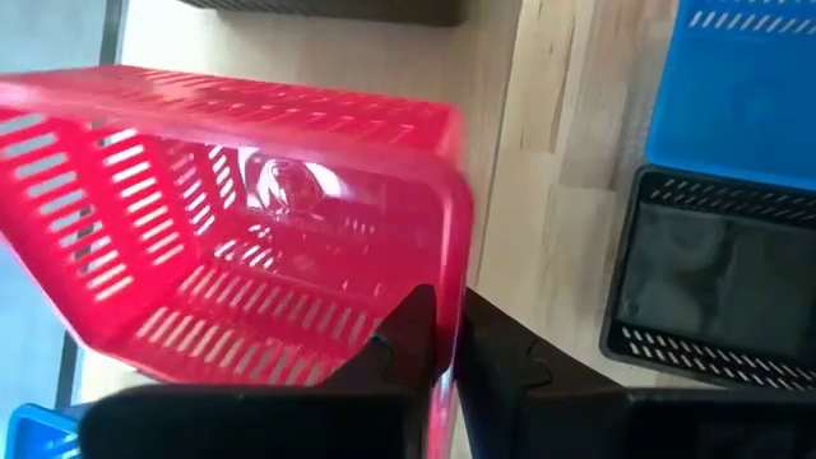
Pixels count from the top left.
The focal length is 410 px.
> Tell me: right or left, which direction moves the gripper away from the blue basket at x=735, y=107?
Left
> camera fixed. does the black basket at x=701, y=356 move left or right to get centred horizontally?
Left
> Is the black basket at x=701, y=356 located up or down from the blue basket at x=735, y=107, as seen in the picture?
Down
